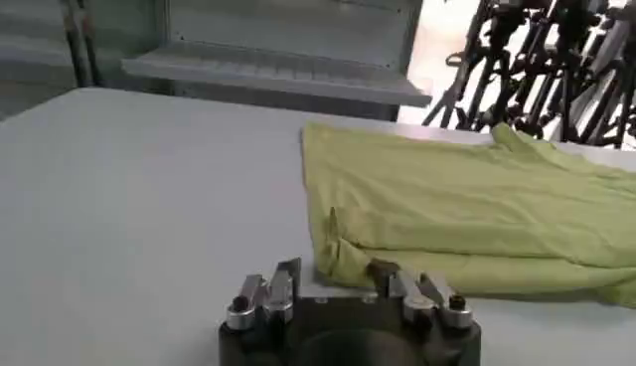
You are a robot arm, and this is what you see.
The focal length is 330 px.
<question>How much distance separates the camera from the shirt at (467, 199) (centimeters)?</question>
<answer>approx. 35.0 centimeters</answer>
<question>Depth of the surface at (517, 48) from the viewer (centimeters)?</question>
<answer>approx. 104.6 centimeters</answer>
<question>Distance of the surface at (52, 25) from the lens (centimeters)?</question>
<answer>approx. 109.5 centimeters</answer>
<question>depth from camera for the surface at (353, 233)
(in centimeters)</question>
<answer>approx. 27.2 centimeters</answer>
